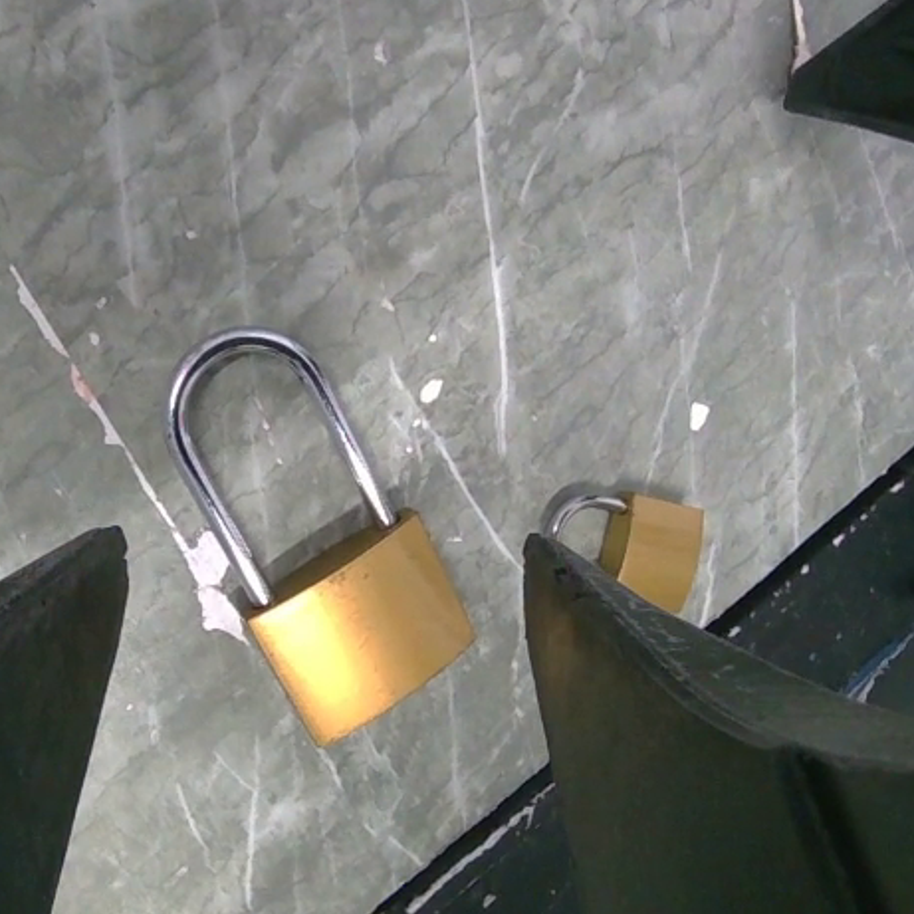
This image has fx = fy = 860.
Prompt: Suppose the photo fades out column by column, beginning on the right. Is the small padlock at pixel (653, 548) gone before the middle of the picture?
A) yes
B) no
Response: A

Prompt: Does the small padlock at pixel (653, 548) sit sideways between the large brass padlock at pixel (359, 625) and the image's right edge?
A) yes
B) no
Response: A

